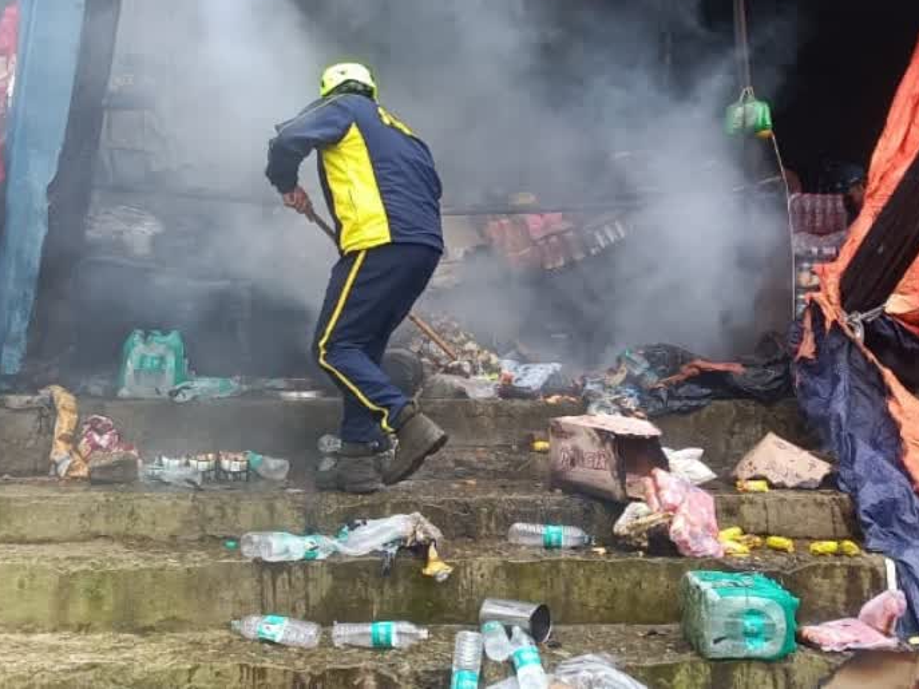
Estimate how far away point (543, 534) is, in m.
4.89
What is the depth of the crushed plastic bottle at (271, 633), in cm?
434.4
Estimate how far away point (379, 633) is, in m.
4.36
